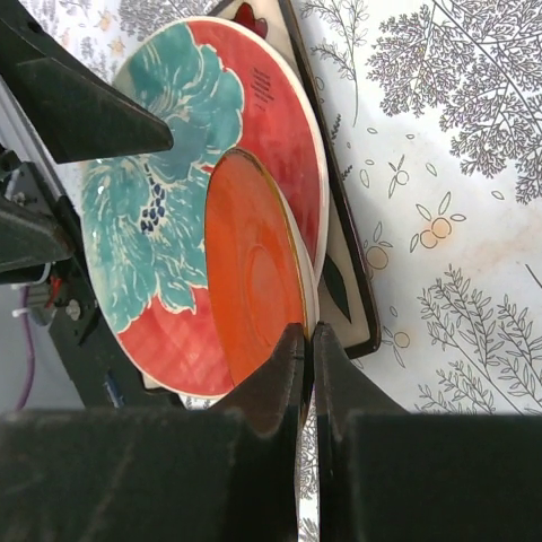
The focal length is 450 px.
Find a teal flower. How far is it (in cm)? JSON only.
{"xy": [142, 202], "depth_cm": 30.5}
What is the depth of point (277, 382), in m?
0.092
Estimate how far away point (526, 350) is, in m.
0.188
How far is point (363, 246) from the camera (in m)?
0.231
